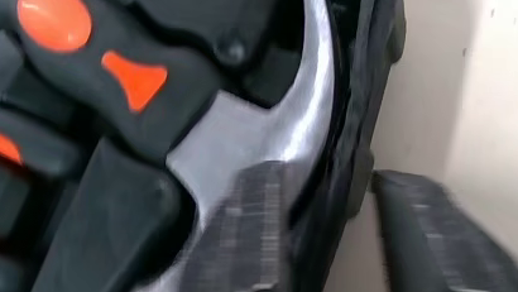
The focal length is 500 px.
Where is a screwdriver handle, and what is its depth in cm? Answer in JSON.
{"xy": [150, 87], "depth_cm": 12.6}
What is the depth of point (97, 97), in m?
0.138
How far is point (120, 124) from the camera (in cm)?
12.8
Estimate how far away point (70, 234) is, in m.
0.120
